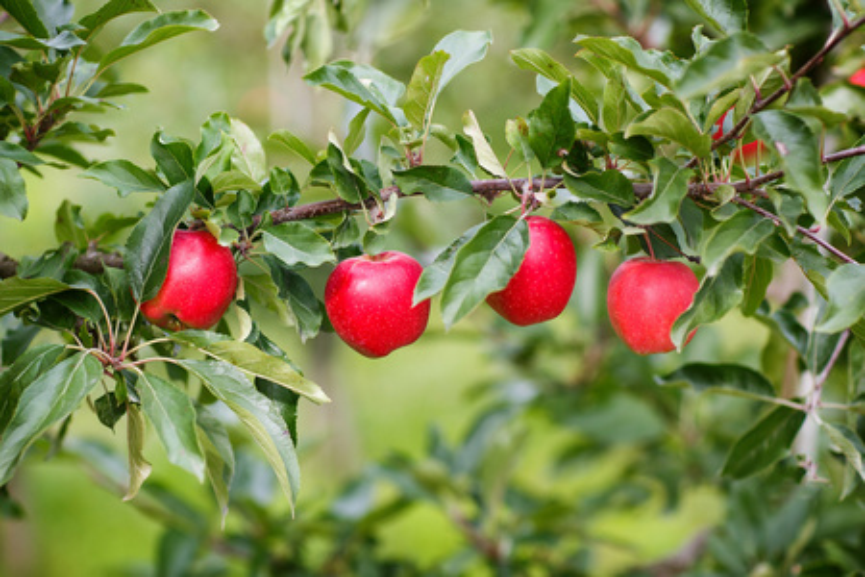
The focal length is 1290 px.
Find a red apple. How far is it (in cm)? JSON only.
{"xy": [539, 277], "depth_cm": 89.3}
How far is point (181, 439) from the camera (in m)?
0.792
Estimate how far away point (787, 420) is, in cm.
109.3
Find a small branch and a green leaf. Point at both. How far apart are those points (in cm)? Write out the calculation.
Small branch: pixel (798, 229), depth ~ 85.0 cm
Green leaf: pixel (252, 362), depth ~ 83.9 cm
Gap in the image plane ~ 36.8 cm
Depth gap = 85.0 - 83.9 = 1.1 cm
Distance = sqrt(gap in the image plane**2 + depth gap**2) = sqrt(36.8**2 + 1.1**2) = 36.8 cm
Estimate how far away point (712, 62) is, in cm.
75.5
